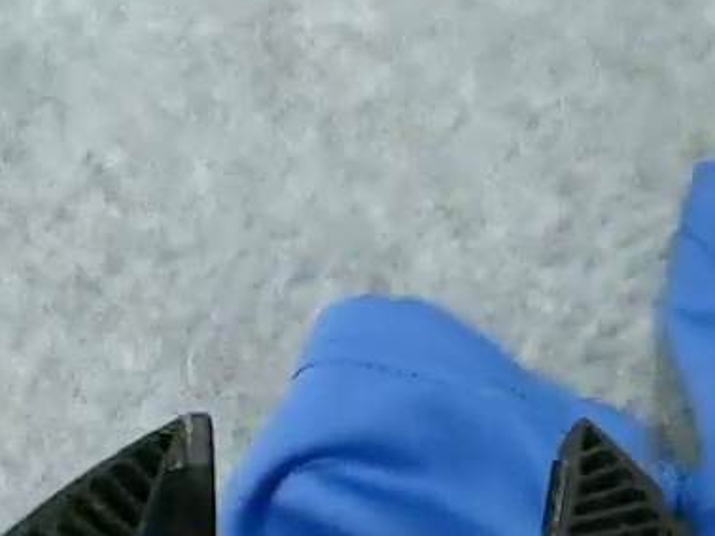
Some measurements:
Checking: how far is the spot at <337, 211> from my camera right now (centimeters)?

23cm

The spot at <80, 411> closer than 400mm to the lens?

Yes

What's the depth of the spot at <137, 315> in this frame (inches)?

9in

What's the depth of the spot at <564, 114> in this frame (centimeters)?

24cm

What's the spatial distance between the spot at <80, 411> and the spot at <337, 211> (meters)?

0.09m

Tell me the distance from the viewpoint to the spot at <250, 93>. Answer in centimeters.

24cm

